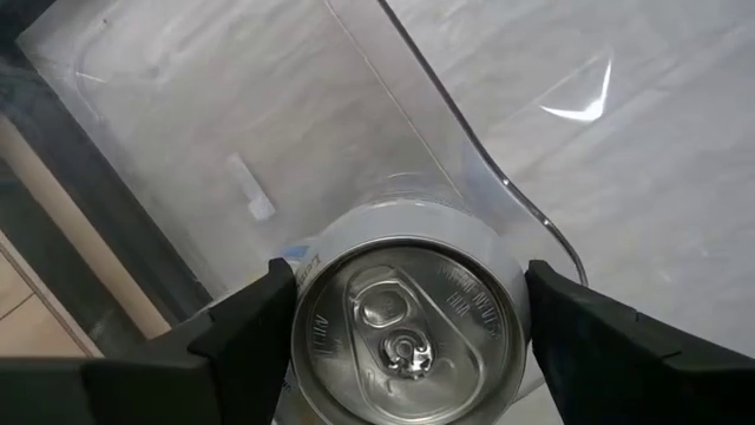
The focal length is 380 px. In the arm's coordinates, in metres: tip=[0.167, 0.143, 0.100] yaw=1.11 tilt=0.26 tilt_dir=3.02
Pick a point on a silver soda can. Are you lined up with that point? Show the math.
Silver soda can: at (406, 331)
Spot straight below the gripper: (415, 282)
Offset right in the image ≈ -0.002 m
Offset up in the image ≈ -0.009 m
Image right, in the arm's axes = (cos(yaw), sin(yaw)) = (cos(1.11), sin(1.11)) = (0.445, 0.896)
Image up, in the arm's axes = (-sin(yaw), cos(yaw)) = (-0.896, 0.445)
Move = offset right · image right + offset up · image up = -0.002 · (0.445, 0.896) + (-0.009) · (-0.896, 0.445) = (0.007, -0.006) m
New position = tip + move = (0.167, 0.143) + (0.007, -0.006) = (0.174, 0.137) m
Length of the move = √(0.007² + (-0.006)²) = 0.009 m
Lined up (within 0.02 m)? 0.009 < 0.02, so yes
